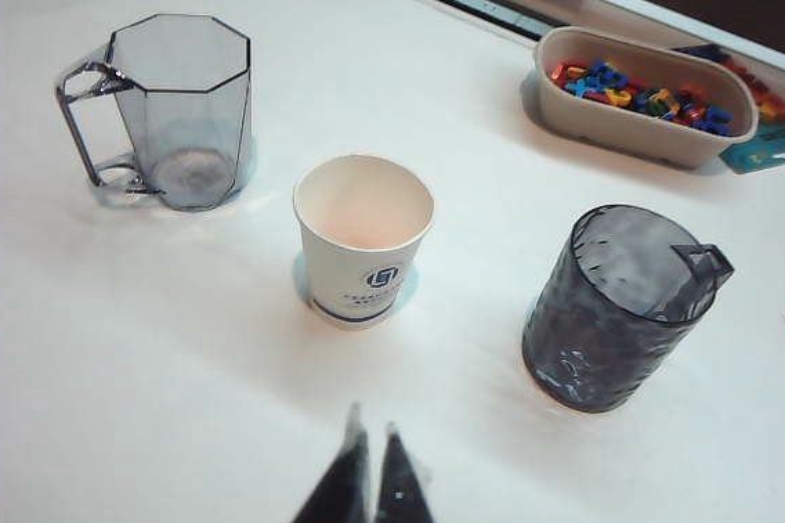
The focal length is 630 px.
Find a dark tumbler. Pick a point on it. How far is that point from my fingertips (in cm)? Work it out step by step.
Where the fingertips would meet: pixel (373, 442), depth ≈ 9.6 cm
Dark tumbler: pixel (612, 307), depth ≈ 29.8 cm
Ahead = object depth - fingertip depth = 29.8 - 9.6 = 20.2 cm
Right of the fingertips ≈ 9.4 cm
Down from the fingertips ≈ 1.5 cm
Distance = √(ahead² + right² + down²) = √(20.2² + 9.4² + 1.5²) = 22.3 cm
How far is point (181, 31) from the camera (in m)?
0.387
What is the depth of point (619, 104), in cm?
54.4
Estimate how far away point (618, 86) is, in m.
0.552
